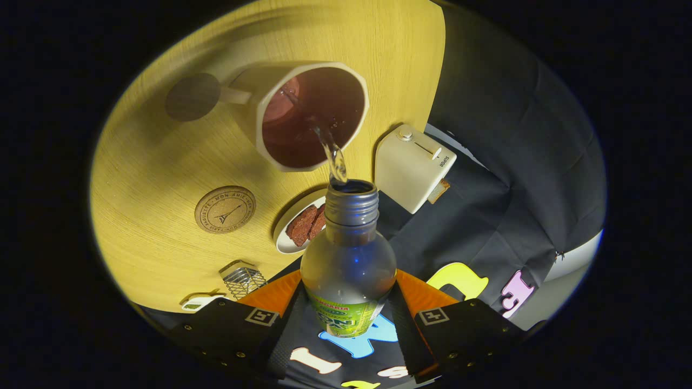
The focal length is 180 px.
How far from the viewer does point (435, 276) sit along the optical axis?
607 mm

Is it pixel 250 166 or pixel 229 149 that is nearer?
pixel 229 149

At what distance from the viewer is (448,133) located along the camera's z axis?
0.807 meters

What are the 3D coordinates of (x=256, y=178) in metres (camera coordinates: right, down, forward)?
(-0.139, -0.039, 0.234)

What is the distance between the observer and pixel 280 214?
33.0cm

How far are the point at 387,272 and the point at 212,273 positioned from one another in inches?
14.74

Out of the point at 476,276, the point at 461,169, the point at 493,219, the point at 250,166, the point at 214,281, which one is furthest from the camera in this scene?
the point at 461,169

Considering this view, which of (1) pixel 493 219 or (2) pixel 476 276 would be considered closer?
(2) pixel 476 276

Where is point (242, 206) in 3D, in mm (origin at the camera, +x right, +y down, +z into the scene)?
(-171, 8, 242)

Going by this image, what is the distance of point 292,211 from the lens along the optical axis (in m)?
0.322

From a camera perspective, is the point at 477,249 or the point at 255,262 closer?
the point at 255,262

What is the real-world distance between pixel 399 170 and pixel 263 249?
1.250 ft

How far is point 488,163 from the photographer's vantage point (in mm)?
733

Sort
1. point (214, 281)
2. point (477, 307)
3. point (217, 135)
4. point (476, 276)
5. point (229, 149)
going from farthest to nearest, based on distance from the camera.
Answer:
point (476, 276) > point (214, 281) > point (229, 149) > point (217, 135) > point (477, 307)

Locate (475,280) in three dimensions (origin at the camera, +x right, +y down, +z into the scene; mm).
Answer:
(565, 410, 580)

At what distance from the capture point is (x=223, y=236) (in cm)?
24.1

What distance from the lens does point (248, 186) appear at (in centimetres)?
23.2

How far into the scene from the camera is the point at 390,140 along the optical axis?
39.3cm

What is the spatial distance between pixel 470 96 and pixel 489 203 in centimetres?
61.5

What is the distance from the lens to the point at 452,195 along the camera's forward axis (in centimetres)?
73.5

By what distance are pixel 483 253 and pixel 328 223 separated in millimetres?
864

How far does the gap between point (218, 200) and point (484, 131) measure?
1.013 meters

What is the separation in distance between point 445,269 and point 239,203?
29.68 inches
